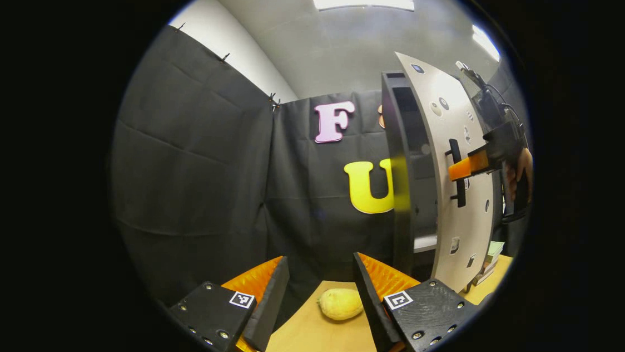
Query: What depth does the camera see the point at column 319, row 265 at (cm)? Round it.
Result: approx. 99 cm
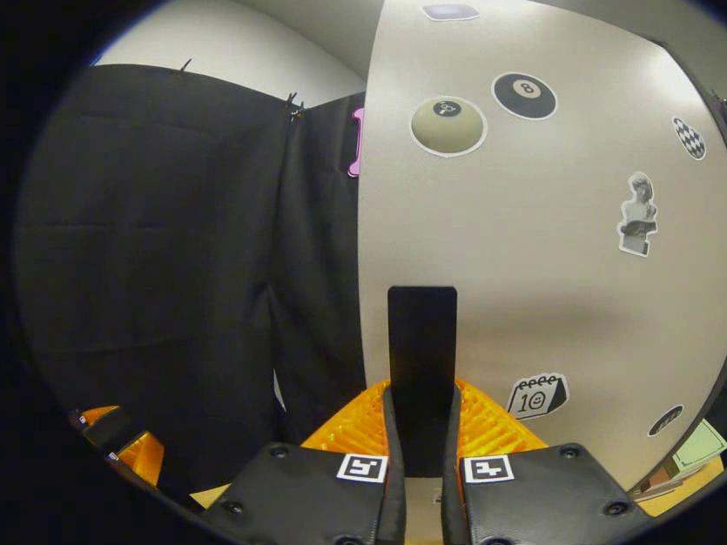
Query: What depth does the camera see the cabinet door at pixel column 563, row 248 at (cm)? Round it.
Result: approx. 12 cm
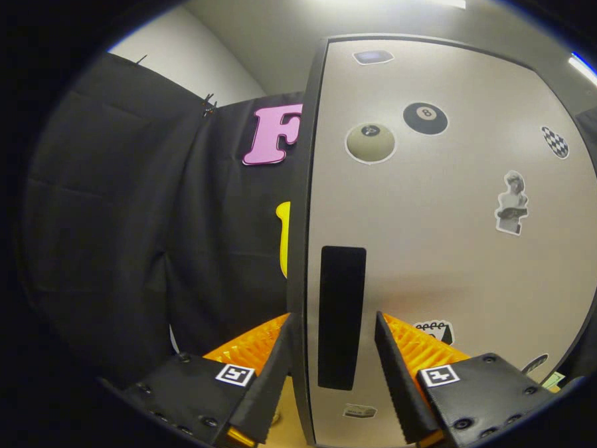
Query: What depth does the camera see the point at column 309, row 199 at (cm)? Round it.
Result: approx. 18 cm
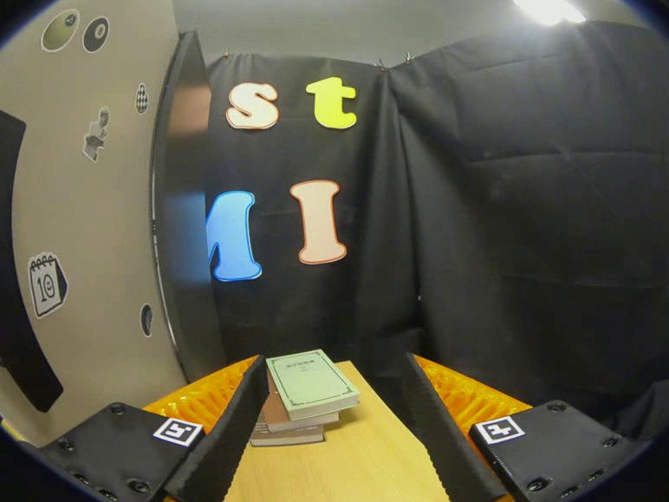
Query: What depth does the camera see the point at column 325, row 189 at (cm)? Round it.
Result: approx. 84 cm
